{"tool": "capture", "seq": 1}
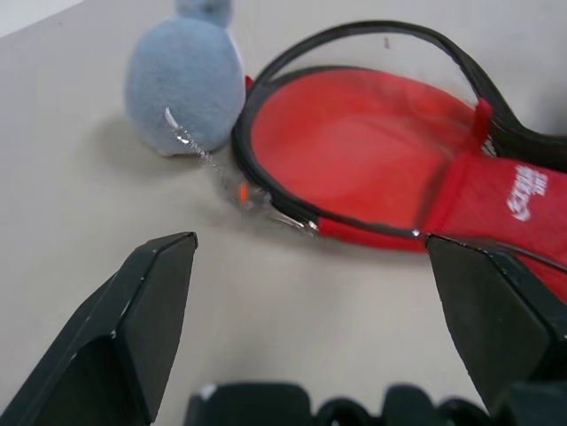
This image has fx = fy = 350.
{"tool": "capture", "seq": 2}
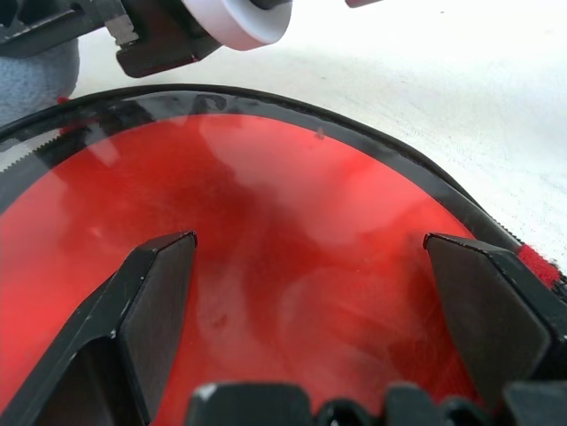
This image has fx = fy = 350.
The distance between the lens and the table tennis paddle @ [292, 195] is 12.7 cm.
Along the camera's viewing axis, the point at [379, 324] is 9.7 cm out.
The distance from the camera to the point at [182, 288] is 9.7 cm.
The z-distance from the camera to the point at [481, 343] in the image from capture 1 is 7.6 cm.
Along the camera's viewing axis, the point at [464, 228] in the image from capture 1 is 17.6 cm out.
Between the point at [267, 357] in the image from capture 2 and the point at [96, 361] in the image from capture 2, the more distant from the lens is the point at [267, 357] in the image from capture 2.
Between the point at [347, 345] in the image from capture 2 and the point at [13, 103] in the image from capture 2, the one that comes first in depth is the point at [347, 345] in the image from capture 2.
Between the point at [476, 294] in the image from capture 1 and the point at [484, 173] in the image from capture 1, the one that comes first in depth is the point at [476, 294] in the image from capture 1.
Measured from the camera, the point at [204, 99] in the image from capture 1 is 19.4 cm away.
